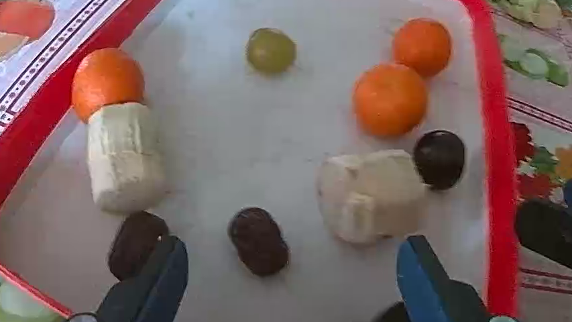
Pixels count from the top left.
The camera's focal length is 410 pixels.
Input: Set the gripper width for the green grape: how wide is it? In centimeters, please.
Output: About 2.6 cm, judging by the image.
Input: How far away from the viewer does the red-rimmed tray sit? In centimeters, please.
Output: It's 20.5 cm away.
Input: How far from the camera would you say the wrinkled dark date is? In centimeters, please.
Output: 14.2 cm.
